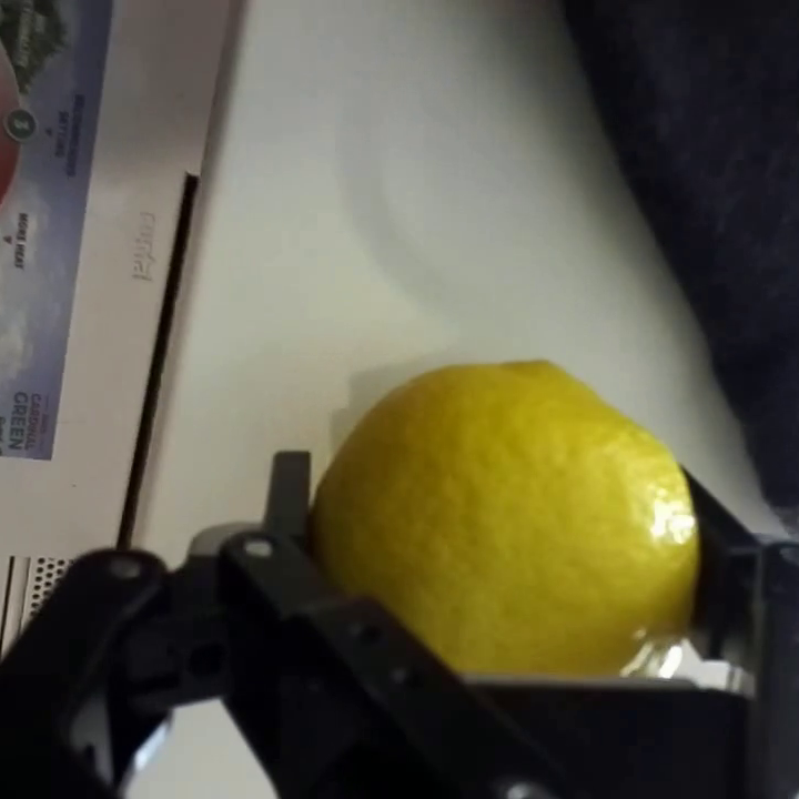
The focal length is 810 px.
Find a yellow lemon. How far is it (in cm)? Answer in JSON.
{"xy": [513, 532], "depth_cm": 12.6}
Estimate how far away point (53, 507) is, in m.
0.36
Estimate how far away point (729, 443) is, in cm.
20.4
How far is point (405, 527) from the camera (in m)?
0.13
